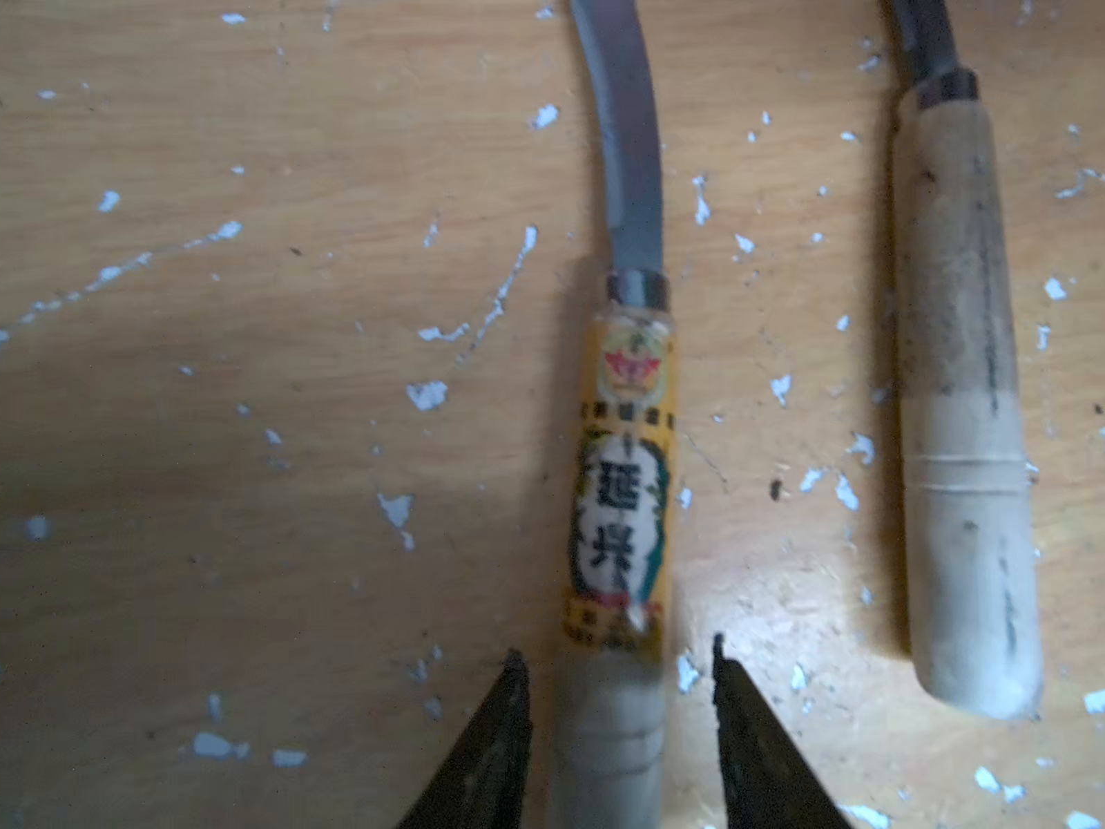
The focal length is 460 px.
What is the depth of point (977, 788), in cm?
11.8
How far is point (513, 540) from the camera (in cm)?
10.8
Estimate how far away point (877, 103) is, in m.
0.124
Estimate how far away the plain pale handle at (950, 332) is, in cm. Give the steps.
Physical size ≈ 12.7 cm
Edge pixels: (932, 106), (982, 713)
Size in the image = √((982 - 932)² + (713 - 106)²) = 609 px
Distance from the camera = focal length × physical size / size in the image = 460 × 12.7 / 609 = 9.6 cm
